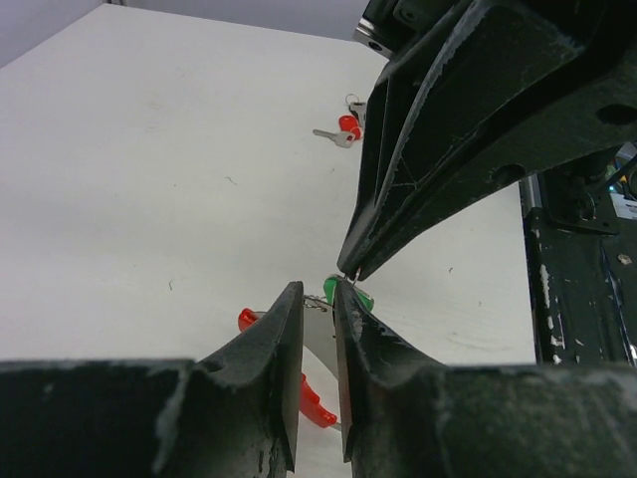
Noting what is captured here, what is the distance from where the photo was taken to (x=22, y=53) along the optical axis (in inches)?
22.79

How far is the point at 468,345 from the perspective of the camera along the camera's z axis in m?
0.309

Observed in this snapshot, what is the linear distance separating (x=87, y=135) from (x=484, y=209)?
1.508 feet

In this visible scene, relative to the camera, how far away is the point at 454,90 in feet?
0.302

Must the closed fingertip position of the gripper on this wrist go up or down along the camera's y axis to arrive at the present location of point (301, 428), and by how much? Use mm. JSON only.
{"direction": "down", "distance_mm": 111}

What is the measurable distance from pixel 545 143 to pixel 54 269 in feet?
1.254

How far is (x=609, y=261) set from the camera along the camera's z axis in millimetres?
363

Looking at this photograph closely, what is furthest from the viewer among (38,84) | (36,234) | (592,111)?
(38,84)

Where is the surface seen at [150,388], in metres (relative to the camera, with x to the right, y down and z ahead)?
(-0.015, 0.013, 0.032)

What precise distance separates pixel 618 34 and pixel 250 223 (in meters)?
0.332

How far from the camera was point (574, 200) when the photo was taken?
40.3 centimetres

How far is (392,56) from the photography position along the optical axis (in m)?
0.146

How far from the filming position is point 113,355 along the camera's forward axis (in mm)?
291

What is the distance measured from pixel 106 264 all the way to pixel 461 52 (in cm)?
34.7

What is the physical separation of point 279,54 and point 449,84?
572mm

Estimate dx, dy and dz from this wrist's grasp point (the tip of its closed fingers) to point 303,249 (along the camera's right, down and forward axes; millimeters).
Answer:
(-18, -9, 213)

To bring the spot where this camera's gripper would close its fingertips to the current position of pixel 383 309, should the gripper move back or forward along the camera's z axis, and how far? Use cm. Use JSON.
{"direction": "forward", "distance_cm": 17.7}

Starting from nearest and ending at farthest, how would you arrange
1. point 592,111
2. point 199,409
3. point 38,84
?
point 199,409 < point 592,111 < point 38,84

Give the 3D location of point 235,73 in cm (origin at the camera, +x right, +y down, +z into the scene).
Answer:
(-12.9, -23.8, 55.7)

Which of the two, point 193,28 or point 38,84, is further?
point 193,28

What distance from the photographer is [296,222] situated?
1.255 feet

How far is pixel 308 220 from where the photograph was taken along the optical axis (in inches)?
15.13

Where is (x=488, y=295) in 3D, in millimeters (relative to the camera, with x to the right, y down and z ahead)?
(144, 50, 340)

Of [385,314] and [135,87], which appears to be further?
[135,87]

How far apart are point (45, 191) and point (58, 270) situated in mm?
110

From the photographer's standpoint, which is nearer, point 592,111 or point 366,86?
point 592,111

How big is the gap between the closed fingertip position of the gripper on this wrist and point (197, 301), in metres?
0.206
